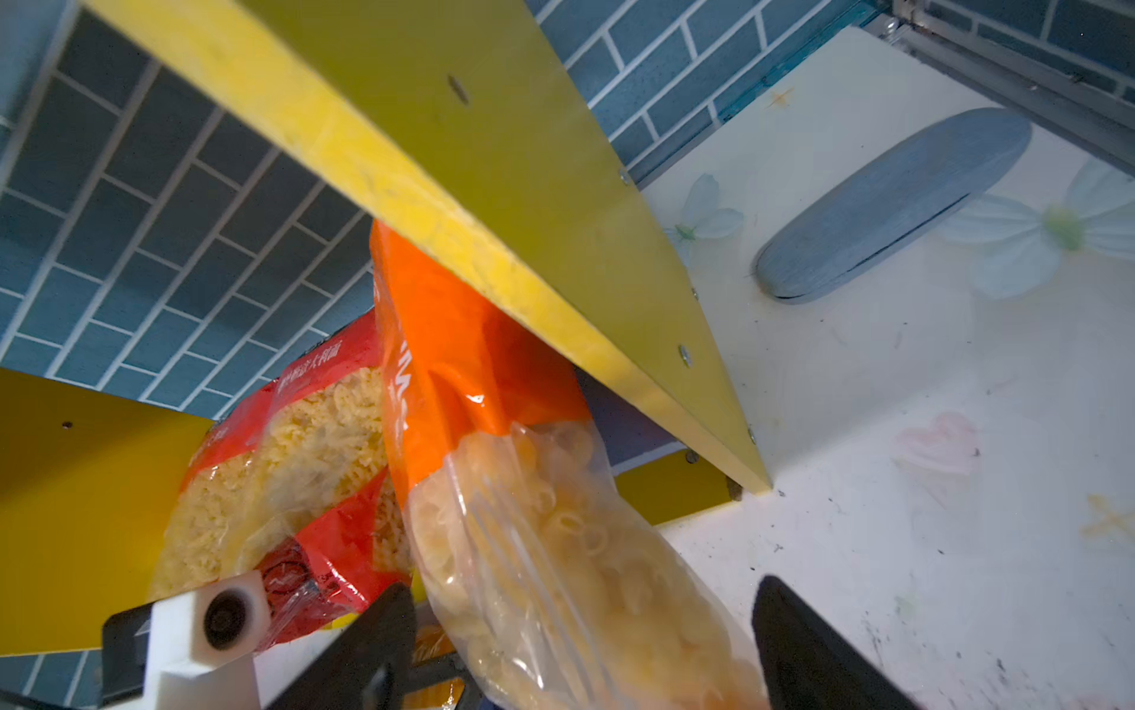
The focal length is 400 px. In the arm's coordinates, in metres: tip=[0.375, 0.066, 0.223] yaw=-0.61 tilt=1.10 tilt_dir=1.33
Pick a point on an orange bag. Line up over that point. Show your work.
Orange bag: at (467, 368)
Where the gripper would land: (767, 602)
Gap right in the picture ≈ -0.029 m
Gap up in the picture ≈ 0.059 m
Picture right, in the arm's axes = (cos(yaw), sin(yaw)) = (cos(-0.61), sin(-0.61)) = (0.820, -0.573)
Picture up, in the arm's axes = (-sin(yaw), cos(yaw)) = (0.573, 0.820)
Move = gap right × picture right + gap up × picture up = -0.029 × (0.820, -0.573) + 0.059 × (0.573, 0.820) = (0.010, 0.065) m
New position = tip + move = (0.375, 0.066) + (0.010, 0.065) = (0.385, 0.131) m
Distance to move = √(0.010² + 0.065²) = 0.066 m
Lined up before moving (within 0.02 m)? 0.066 ≥ 0.02, so no
